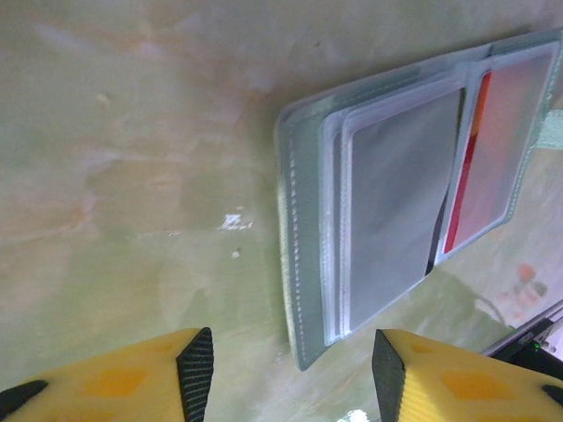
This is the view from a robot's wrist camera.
[request] Would the card holder @ (399, 192) be farther from the viewpoint than the red card @ (497, 145)?
[reply] no
[request] If I'm looking through this camera, how far away is the spot at pixel (226, 10)?
[reply] Roughly 7.7cm.
[request] Find the depth of the spot at pixel (484, 54).
[reply] About 13.8cm from the camera.
[request] Please compute the straight-line distance between the spot at pixel (534, 405) and the card holder @ (399, 192).
[reply] About 8.9cm apart.
[request] Give the depth of the spot at pixel (435, 332) relative to the camera.
[reply] Looks like 24.2cm.
[request] How far off is the spot at pixel (534, 405) from whoever took this picture?
[reply] Depth: 5.7cm.
[request] Compute the norm of the vector from the spot at pixel (435, 332) to the red card @ (497, 145).
[reply] 13.2cm or so.
